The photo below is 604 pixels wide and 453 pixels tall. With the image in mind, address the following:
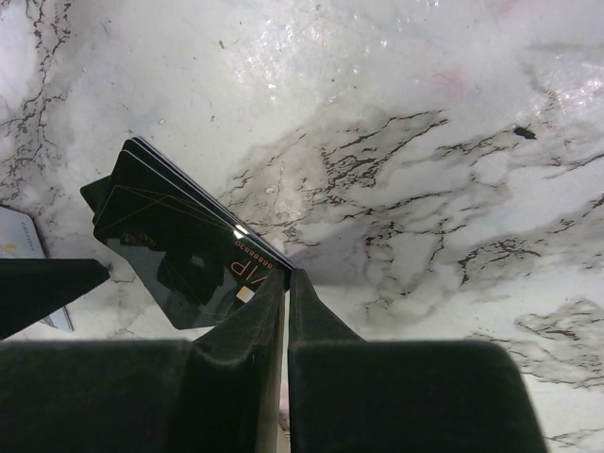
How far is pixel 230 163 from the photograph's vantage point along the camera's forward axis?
0.134m

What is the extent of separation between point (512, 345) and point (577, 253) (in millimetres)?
44

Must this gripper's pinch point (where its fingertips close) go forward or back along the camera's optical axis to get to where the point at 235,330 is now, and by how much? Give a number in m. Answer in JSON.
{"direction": "back", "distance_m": 0.065}

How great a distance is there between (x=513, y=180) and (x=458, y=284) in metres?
0.042

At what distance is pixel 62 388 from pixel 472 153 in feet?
0.359

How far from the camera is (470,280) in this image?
129mm

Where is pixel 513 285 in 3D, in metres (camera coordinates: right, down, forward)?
(0.071, 0.019, 0.125)

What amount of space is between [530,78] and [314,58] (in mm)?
58

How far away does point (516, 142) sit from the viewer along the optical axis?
0.103m

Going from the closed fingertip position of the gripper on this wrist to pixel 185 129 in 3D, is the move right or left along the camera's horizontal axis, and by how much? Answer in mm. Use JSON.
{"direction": "left", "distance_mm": 37}

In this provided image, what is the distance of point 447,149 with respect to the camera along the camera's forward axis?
10.9 cm

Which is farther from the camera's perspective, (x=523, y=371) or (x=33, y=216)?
(x=33, y=216)

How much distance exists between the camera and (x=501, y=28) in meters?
0.091

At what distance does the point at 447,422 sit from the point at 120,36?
0.142 m

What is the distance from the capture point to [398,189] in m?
0.120

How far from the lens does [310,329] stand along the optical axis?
0.084 metres

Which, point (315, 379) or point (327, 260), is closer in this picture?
point (315, 379)

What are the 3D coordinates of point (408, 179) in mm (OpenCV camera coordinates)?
(33, -15, 118)

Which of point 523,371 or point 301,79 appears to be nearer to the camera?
point 301,79

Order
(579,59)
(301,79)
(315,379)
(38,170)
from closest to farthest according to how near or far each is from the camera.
(315,379)
(579,59)
(301,79)
(38,170)

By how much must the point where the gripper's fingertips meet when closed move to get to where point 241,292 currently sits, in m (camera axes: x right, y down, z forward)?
(-0.022, 0.008, 0.014)

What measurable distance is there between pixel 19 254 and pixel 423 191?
0.706 feet

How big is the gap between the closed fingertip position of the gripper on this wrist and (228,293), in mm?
35

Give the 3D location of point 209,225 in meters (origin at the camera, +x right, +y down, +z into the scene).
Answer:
(-0.038, -0.001, 0.150)

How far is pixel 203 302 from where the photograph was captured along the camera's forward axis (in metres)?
0.176

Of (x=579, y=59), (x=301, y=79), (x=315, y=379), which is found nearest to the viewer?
(x=315, y=379)

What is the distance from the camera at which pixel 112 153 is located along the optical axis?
0.148 m
